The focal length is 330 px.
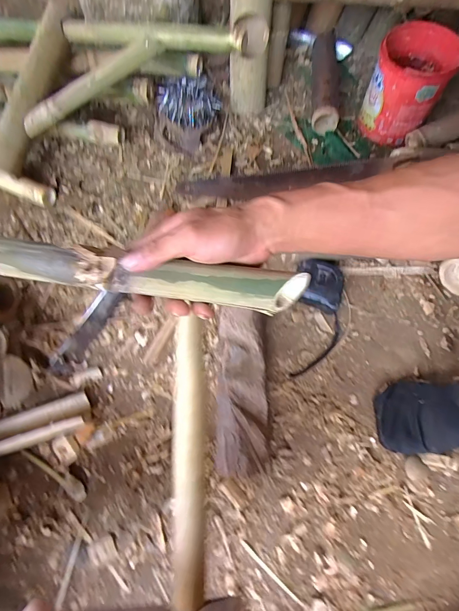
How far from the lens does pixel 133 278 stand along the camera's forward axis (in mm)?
280

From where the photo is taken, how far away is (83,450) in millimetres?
472

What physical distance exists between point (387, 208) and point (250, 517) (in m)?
0.414

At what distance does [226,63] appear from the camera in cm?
71.9

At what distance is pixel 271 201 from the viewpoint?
27.0 cm

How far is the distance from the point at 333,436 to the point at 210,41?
2.131ft

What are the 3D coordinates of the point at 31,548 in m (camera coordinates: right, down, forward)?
(-0.258, 0.317, 0.429)

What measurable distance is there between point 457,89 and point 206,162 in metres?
0.637

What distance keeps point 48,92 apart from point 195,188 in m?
0.320

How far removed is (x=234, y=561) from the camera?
0.421m

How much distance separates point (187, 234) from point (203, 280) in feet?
0.138

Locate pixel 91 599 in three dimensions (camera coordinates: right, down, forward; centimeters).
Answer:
(-17.1, 36.4, 40.8)

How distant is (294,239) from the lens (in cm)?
28.2

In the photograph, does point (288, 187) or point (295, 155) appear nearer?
point (288, 187)

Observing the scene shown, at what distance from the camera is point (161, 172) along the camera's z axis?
2.239 ft

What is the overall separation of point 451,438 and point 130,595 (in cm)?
45.7

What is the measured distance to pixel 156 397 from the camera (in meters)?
0.507

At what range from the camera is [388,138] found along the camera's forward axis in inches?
27.30

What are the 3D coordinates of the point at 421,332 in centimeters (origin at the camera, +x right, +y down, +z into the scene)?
(31.9, 4.5, 54.7)

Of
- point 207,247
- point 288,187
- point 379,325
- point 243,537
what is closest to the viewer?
point 207,247

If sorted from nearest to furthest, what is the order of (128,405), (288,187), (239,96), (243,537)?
(243,537) < (128,405) < (288,187) < (239,96)

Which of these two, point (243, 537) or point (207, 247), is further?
point (243, 537)
